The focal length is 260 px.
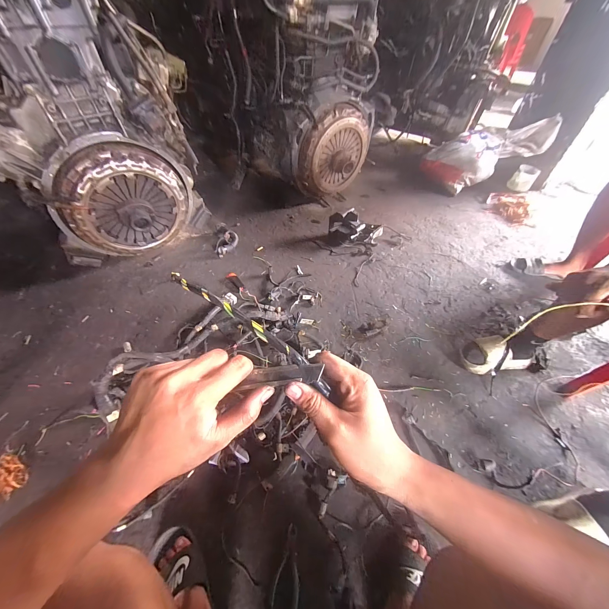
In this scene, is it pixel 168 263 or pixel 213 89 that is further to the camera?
pixel 213 89

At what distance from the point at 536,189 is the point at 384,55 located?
1500mm

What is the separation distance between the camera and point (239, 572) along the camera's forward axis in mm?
596

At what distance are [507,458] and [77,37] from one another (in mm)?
1843

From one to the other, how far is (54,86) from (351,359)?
136.1 centimetres

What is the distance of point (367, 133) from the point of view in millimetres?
1502

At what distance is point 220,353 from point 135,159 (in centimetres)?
113.8

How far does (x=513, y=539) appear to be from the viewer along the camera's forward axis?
0.639 feet

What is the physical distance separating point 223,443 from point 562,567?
265 millimetres

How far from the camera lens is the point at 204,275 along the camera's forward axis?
4.106ft

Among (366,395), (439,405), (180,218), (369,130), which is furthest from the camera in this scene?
(369,130)

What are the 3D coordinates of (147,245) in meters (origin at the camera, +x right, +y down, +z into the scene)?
(-0.771, -0.291, 1.273)

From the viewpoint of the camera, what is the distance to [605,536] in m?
0.579

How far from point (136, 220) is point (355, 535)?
132.9cm

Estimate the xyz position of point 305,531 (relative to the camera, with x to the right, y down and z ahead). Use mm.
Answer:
(1, 558, 636)

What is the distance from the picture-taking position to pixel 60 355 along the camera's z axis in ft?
3.175

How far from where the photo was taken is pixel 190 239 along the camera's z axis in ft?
4.714

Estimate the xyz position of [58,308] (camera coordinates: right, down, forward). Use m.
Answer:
(-1.038, 0.015, 1.096)

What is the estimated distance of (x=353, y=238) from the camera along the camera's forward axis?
1.398 metres

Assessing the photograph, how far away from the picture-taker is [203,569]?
0.575 metres

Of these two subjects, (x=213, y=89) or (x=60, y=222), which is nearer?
(x=60, y=222)

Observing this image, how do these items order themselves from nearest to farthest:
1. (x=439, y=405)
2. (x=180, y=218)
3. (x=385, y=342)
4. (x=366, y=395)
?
(x=366, y=395)
(x=439, y=405)
(x=385, y=342)
(x=180, y=218)

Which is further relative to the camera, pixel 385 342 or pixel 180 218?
pixel 180 218
